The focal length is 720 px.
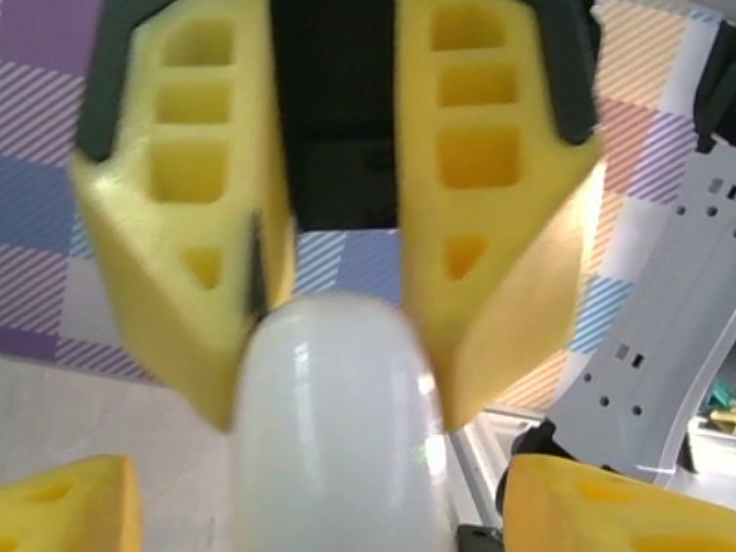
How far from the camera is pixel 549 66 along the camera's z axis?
3.81 inches

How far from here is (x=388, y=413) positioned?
0.209 ft

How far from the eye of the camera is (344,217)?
15.8 cm

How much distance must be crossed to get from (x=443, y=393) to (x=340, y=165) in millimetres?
78

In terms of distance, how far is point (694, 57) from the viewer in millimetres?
694

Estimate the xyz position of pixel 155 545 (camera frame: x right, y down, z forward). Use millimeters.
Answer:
(-143, 180, 485)

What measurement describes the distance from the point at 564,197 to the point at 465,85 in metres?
0.023

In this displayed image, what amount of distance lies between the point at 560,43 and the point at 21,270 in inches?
27.42

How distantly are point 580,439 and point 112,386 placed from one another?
16.16 inches

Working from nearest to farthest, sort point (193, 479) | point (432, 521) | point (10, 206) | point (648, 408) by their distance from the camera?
point (432, 521) < point (648, 408) < point (193, 479) < point (10, 206)

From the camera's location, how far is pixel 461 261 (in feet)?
0.282

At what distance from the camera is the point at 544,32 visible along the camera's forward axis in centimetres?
10.0

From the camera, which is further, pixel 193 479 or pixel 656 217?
pixel 656 217

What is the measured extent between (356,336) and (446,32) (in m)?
0.057

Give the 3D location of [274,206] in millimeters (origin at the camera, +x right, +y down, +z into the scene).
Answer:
(-14, -10, 104)

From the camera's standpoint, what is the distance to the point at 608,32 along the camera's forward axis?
2.210ft

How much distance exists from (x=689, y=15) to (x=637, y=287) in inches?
15.08

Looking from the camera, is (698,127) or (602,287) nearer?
(698,127)

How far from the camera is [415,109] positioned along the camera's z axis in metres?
0.094

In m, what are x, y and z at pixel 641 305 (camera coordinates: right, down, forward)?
(0.153, 0.016, 0.418)

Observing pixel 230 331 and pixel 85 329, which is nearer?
pixel 230 331

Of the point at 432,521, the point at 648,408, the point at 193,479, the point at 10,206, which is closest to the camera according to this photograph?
the point at 432,521

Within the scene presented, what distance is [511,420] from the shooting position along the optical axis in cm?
77.5
